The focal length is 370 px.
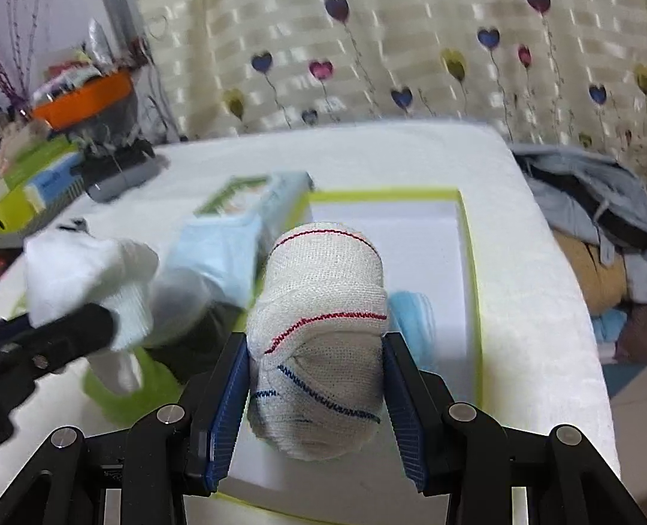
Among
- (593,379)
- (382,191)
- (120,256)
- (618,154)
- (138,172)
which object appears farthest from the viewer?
(618,154)

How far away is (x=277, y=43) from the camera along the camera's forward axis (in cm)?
65.7

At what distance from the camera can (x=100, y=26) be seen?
0.725 meters

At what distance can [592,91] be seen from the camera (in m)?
0.568

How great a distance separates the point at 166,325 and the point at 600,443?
28.5cm

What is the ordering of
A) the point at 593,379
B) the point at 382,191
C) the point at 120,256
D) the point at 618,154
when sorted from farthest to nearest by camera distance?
1. the point at 618,154
2. the point at 382,191
3. the point at 593,379
4. the point at 120,256

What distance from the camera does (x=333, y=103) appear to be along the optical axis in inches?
29.44

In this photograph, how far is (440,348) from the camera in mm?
236

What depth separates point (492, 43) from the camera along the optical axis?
55.4cm

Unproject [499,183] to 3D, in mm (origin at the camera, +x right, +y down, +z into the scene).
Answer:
(201, -88, 380)

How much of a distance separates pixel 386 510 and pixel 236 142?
606mm

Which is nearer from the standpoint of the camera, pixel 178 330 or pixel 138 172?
pixel 178 330

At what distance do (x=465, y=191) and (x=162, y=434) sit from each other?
1.254 feet

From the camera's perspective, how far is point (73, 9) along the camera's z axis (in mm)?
688

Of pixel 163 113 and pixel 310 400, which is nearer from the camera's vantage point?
pixel 310 400

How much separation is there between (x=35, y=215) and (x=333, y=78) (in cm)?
71.1

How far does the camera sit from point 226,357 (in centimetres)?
10.3

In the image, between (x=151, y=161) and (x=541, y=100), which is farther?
(x=541, y=100)

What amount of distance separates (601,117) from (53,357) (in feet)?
3.049

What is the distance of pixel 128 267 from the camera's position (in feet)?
0.469

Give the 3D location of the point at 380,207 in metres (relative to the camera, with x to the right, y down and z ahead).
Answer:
(0.055, -0.053, 0.349)

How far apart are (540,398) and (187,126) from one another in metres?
0.779

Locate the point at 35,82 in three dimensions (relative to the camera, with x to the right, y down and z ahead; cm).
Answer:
(-78.3, -48.4, 68.5)
